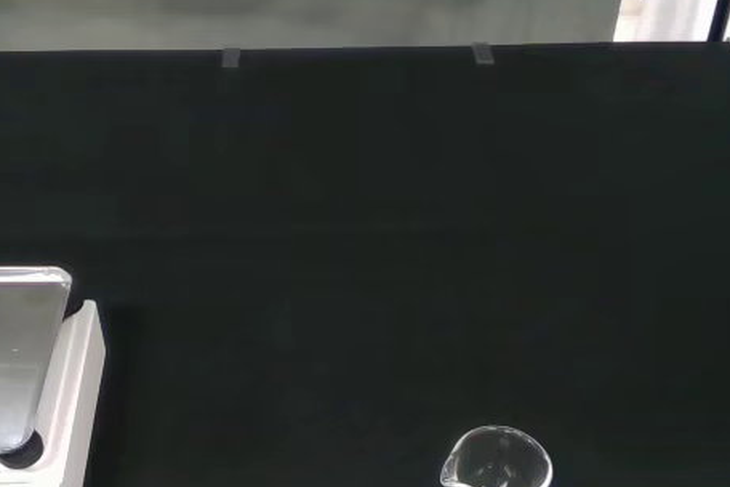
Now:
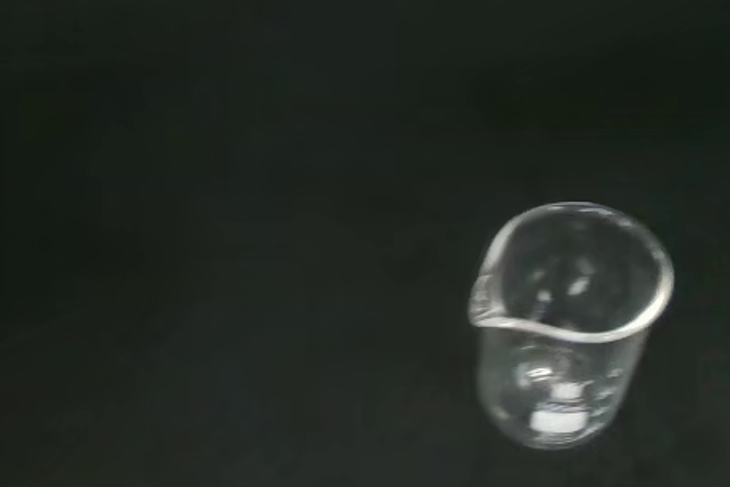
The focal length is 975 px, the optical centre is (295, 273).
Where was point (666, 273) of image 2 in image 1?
[550, 467]
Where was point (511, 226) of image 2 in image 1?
[466, 435]
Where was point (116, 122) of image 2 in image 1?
[235, 338]
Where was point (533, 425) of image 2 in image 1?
out of view
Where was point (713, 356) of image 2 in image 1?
out of view
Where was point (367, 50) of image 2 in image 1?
[403, 318]
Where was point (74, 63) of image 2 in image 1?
[213, 296]
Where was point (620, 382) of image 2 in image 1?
out of view
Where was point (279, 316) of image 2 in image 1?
[324, 473]
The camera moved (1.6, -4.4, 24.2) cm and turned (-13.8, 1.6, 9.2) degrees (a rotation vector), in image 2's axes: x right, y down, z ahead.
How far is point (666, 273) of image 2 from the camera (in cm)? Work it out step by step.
In image 1: (550, 467)
Lens distortion: small
Corrected for the turn = (550, 467) rotated by (13.8, -1.6, -9.2) degrees = (526, 190)
Disparity in x = 526 - 666 = -140 px
Pixels from centre = 526 - 295 = 231 px
Depth = (focal length * move right - pixels from centre * move ahead) / disparity = (975 * 1.6 - 231 * 24.2) / (-140) = (1560 - 5590.2) / (-140) = -4030.2 / (-140) = 28.8 cm
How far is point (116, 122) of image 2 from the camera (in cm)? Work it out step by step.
In image 1: (235, 338)
Lens distortion: small
Corrected for the turn = (235, 338) rotated by (13.8, -1.6, -9.2) degrees = (199, 113)
Disparity in x = 199 - 116 = 83 px
Pixels from centre = 199 - 295 = -96 px
Depth = (focal length * move right - pixels from centre * move ahead) / disparity = (975 * 1.6 - (-96) * 24.2) / 83 = (1560 - (-2323.2)) / 83 = 3883.2 / 83 = 46.8 cm
